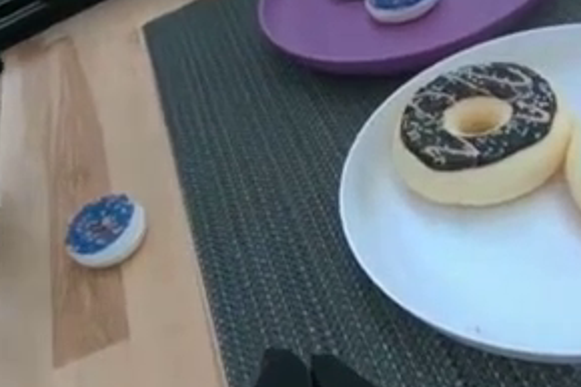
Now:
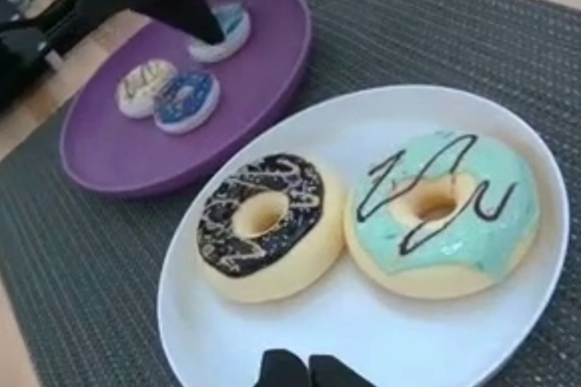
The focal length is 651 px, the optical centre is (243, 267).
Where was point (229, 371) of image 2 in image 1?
[401, 260]
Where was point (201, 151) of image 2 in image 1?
[411, 43]
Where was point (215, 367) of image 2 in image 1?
[387, 252]
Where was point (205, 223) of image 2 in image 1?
[413, 110]
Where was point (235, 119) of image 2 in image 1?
[456, 21]
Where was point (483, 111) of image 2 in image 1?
out of view
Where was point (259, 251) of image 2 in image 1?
[471, 150]
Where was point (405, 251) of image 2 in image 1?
out of view
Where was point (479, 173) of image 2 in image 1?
out of view
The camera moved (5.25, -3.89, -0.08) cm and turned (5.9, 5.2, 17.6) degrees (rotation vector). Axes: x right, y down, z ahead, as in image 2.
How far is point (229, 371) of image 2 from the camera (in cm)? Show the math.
Same point in image 1: (401, 260)
Lens distortion: small
With the camera's turn undone = (401, 260) rotated by (-5.9, -5.2, -17.6) degrees = (341, 288)
Parallax in x = 341 - 229 = 112 px
Pixels from centre = 341 - 243 = 98 px
Depth = (focal length · move right - pixels from centre · move ahead) / parallax = (651 · 5.25 - 98 · (-0.08)) / 112 = (3417.75 - (-7.84)) / 112 = 3425.59 / 112 = 30.6 cm
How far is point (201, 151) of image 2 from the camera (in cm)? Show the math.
Same point in image 1: (411, 43)
Lens distortion: small
With the camera's turn undone = (411, 43) rotated by (-5.9, -5.2, -17.6) degrees = (284, 88)
Parallax in x = 284 - 201 = 83 px
Pixels from centre = 284 - 243 = 41 px
Depth = (focal length · move right - pixels from centre · move ahead) / parallax = (651 · 5.25 - 41 · (-0.08)) / 83 = (3417.75 - (-3.28)) / 83 = 3421.03 / 83 = 41.2 cm
